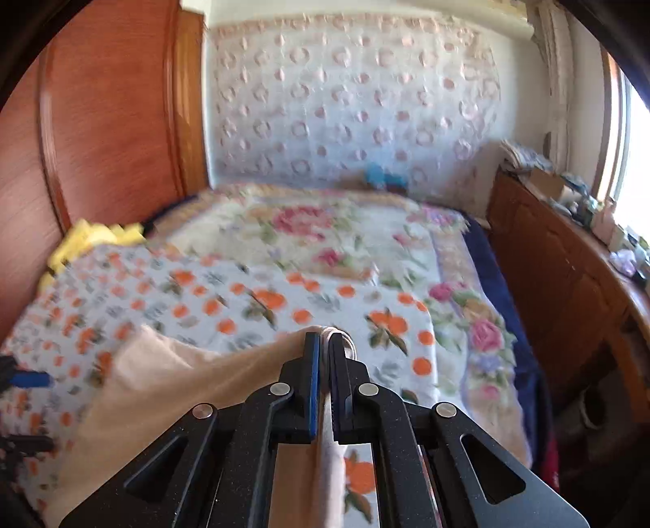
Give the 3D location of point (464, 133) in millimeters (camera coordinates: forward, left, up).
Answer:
(1386, -1004, 1039)

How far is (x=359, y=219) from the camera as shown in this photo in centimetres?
101.2

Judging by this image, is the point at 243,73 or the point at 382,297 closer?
the point at 382,297

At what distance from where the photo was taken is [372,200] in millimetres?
1188

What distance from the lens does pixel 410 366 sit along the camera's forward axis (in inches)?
8.28

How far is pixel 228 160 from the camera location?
190.0 cm

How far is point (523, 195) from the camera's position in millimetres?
1131

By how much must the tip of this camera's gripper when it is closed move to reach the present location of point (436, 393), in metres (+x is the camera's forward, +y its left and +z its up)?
(0.059, -0.097, -0.065)

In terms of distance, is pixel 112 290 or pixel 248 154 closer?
pixel 112 290

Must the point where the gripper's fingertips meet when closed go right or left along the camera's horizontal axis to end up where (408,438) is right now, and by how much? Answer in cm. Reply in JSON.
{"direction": "right", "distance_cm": 2.1}

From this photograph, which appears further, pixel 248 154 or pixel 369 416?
pixel 248 154

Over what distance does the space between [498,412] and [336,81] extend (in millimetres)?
1982

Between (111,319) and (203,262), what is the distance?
6.04 inches

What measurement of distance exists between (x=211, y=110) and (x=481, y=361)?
7.815 feet

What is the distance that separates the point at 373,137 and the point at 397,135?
182mm

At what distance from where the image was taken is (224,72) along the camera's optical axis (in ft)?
4.59

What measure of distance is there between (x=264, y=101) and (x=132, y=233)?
4.981 feet

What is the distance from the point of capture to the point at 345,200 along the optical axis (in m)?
1.17

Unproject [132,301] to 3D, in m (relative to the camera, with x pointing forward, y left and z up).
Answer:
(0.248, 0.244, -0.031)

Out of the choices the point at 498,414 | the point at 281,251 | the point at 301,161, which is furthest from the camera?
the point at 301,161

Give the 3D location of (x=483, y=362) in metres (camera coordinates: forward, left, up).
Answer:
(0.480, -0.372, -0.198)

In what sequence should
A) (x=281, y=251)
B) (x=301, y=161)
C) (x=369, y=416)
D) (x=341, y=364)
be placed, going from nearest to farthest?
(x=369, y=416), (x=341, y=364), (x=281, y=251), (x=301, y=161)

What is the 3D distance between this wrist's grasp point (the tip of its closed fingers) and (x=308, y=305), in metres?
0.14

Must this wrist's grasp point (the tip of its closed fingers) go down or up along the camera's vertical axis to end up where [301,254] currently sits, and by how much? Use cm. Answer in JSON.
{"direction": "up", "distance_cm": 10.8}

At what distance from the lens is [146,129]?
0.75m

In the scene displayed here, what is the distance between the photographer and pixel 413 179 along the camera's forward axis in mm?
1707

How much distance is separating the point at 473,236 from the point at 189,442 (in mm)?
1175
